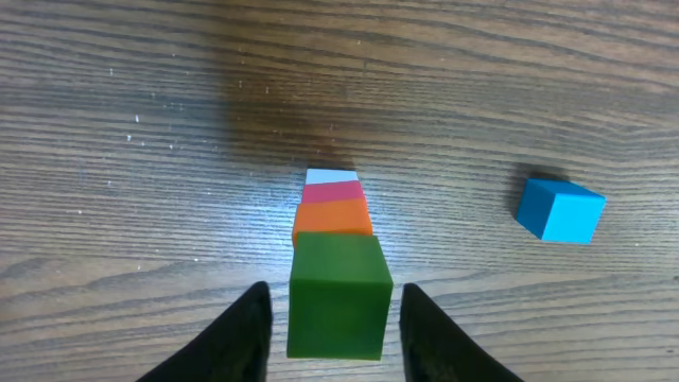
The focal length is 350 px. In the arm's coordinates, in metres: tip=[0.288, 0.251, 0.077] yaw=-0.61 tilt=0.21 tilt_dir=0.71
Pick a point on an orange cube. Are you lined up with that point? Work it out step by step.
Orange cube: pixel (331, 216)
Going straight down, the gripper lands at: (339, 301)
Offset right in the picture: about -0.002 m
Offset up in the picture: about 0.017 m
Picture right, in the arm's axes = (cos(yaw), sin(yaw)) = (cos(-0.61), sin(-0.61)) = (0.820, -0.573)
Picture up, in the arm's axes = (-sin(yaw), cos(yaw)) = (0.573, 0.820)
Move = offset right * picture right + offset up * picture up = -0.002 * (0.820, -0.573) + 0.017 * (0.573, 0.820) = (0.008, 0.015) m
New position = tip + move = (0.288, 0.251) + (0.008, 0.015) = (0.296, 0.266) m
Distance to move = sqrt(0.008^2 + 0.015^2) = 0.017 m
Lined up (within 0.02 m)? 0.017 < 0.02, so yes
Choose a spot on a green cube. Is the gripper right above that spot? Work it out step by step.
Green cube: pixel (338, 297)
Going straight down, the gripper lands at: (339, 301)
Offset right in the picture: about -0.001 m
Offset up in the picture: about 0.010 m
Picture right, in the arm's axes = (cos(yaw), sin(yaw)) = (cos(-0.61), sin(-0.61)) = (0.820, -0.573)
Picture up, in the arm's axes = (-sin(yaw), cos(yaw)) = (0.573, 0.820)
Move = offset right * picture right + offset up * picture up = -0.001 * (0.820, -0.573) + 0.010 * (0.573, 0.820) = (0.005, 0.009) m
New position = tip + move = (0.288, 0.251) + (0.005, 0.009) = (0.293, 0.260) m
Distance to move = sqrt(0.005^2 + 0.009^2) = 0.010 m
Lined up (within 0.02 m)? 0.010 < 0.02, so yes
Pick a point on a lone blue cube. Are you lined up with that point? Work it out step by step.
Lone blue cube: pixel (560, 208)
Going straight down, the gripper lands at: (339, 301)
Offset right in the picture: about 0.111 m
Offset up in the picture: about 0.005 m
Picture right, in the arm's axes = (cos(yaw), sin(yaw)) = (cos(-0.61), sin(-0.61)) = (0.820, -0.573)
Picture up, in the arm's axes = (-sin(yaw), cos(yaw)) = (0.573, 0.820)
Move = offset right * picture right + offset up * picture up = 0.111 * (0.820, -0.573) + 0.005 * (0.573, 0.820) = (0.094, -0.060) m
New position = tip + move = (0.288, 0.251) + (0.094, -0.060) = (0.382, 0.191) m
Distance to move = sqrt(0.094^2 + (-0.060)^2) = 0.112 m
Lined up (within 0.02 m)? 0.112 >= 0.02, so no
